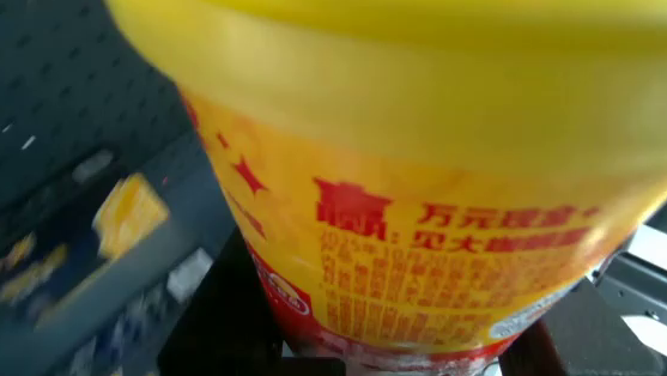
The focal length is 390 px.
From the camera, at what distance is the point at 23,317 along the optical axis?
39.5 centimetres

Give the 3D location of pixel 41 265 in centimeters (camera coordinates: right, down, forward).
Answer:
(-29.6, 7.8, 40.3)

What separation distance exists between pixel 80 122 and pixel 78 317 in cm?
19.4

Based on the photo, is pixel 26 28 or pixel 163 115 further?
pixel 163 115

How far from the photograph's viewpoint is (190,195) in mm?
480

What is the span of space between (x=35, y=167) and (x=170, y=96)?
0.469 feet

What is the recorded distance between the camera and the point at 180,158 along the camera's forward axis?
479 millimetres

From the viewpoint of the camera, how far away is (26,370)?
367 mm

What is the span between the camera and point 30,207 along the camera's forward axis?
38.3cm

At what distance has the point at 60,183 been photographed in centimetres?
39.4

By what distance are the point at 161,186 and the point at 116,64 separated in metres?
0.151

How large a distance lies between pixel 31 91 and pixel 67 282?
19.6 centimetres

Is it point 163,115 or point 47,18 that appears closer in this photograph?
point 47,18

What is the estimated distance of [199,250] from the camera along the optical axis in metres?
0.438

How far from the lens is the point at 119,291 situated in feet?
1.348

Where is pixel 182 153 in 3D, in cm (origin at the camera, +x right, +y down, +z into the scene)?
(-18.2, -4.1, 47.9)

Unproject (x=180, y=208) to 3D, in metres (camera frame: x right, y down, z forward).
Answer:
(-0.181, 0.025, 0.469)

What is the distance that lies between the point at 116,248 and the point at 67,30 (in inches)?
8.79

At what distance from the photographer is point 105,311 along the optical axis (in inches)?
15.65

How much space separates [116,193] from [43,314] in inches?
5.45
